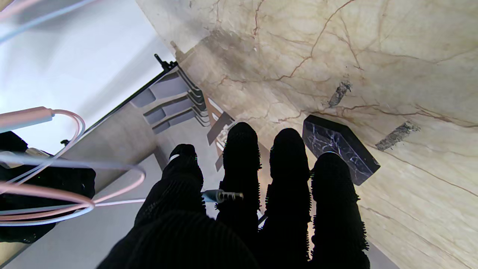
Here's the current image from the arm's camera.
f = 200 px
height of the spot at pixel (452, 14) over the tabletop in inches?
Its height is 0.0 inches.
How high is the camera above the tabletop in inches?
It's 4.4 inches up.
